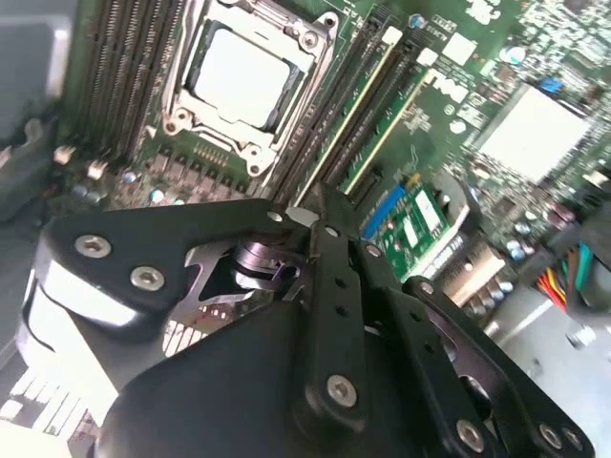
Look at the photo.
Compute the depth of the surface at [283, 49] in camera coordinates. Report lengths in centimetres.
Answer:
19.8 centimetres.
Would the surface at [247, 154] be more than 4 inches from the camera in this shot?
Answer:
Yes.
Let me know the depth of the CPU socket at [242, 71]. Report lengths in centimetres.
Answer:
20.3 centimetres.
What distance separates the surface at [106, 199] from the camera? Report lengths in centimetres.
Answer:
25.8 centimetres.
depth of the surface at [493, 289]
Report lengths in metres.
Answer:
0.276 metres.
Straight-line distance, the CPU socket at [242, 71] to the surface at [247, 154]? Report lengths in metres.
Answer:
0.048 metres.
